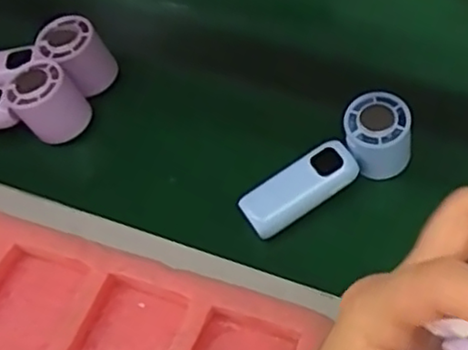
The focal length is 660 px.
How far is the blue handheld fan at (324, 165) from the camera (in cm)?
53.1
